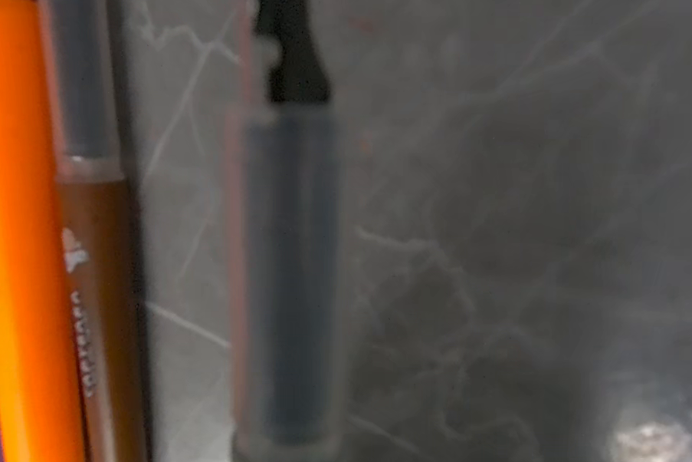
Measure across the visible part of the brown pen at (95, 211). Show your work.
Real size ≈ 1.1 cm
Endpoints: (61, 215), (129, 208)
Size in pixels = sqrt((129 - 61)^2 + (215 - 208)^2) = 68 px
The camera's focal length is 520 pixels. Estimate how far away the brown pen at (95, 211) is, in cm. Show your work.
Depth = focal length * real size / size in pixels = 520 * 1.1 / 68 = 8.4 cm
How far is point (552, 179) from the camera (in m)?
0.07
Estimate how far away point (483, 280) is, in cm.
8.1
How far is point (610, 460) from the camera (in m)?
0.08
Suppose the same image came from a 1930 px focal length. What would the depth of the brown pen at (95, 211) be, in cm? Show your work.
Depth = focal length * real size / size in pixels = 1930 * 1.1 / 68 = 31.2 cm
